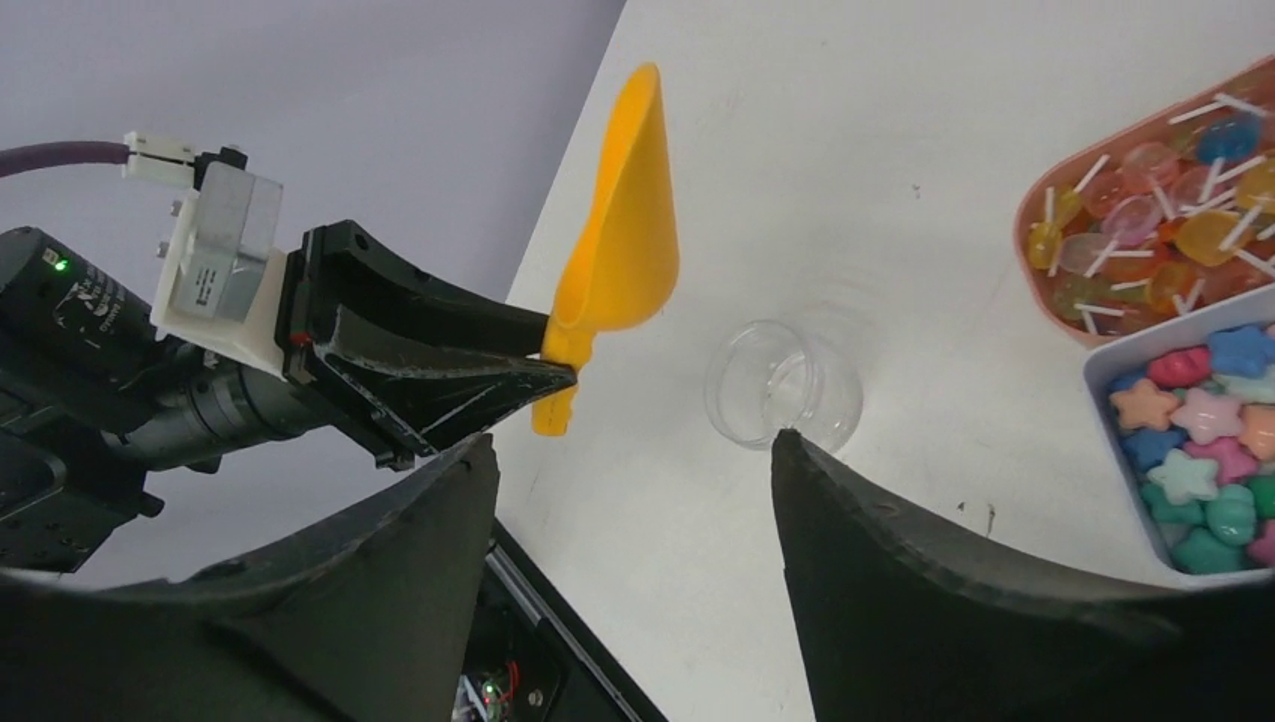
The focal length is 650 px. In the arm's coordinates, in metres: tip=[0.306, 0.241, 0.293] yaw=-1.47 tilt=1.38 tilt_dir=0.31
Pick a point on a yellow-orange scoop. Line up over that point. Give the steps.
Yellow-orange scoop: pixel (617, 282)
Spot straight below the gripper: (1040, 550)
Gap right in the picture ≈ -0.060 m
Gap up in the picture ≈ 0.088 m
Picture right, in the arm's axes = (cos(yaw), sin(yaw)) = (cos(-1.47), sin(-1.47)) = (0.101, -0.995)
Picture up, in the arm's axes = (-sin(yaw), cos(yaw)) = (0.995, 0.101)
Move = gap right × picture right + gap up × picture up = -0.060 × (0.101, -0.995) + 0.088 × (0.995, 0.101) = (0.082, 0.069) m
Goal = tip + move = (0.306, 0.241) + (0.082, 0.069) = (0.388, 0.310) m
Length of the move = √(0.082² + 0.069²) = 0.107 m
Already lined up (within 0.02 m)? 0.107 ≥ 0.02, so no
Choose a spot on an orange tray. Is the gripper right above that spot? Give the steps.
Orange tray: pixel (1153, 128)
Spot straight below the gripper: (1040, 550)
Gap right in the picture ≈ 0.100 m
Gap up in the picture ≈ 0.177 m
Picture right, in the arm's axes = (cos(yaw), sin(yaw)) = (cos(-1.47), sin(-1.47)) = (0.101, -0.995)
Picture up, in the arm's axes = (-sin(yaw), cos(yaw)) = (0.995, 0.101)
Move = gap right × picture right + gap up × picture up = 0.100 × (0.101, -0.995) + 0.177 × (0.995, 0.101) = (0.186, -0.082) m
Goal = tip + move = (0.306, 0.241) + (0.186, -0.082) = (0.492, 0.159) m
Length of the move = √(0.186² + (-0.082)²) = 0.203 m
Lined up (within 0.02 m)? 0.203 ≥ 0.02, so no
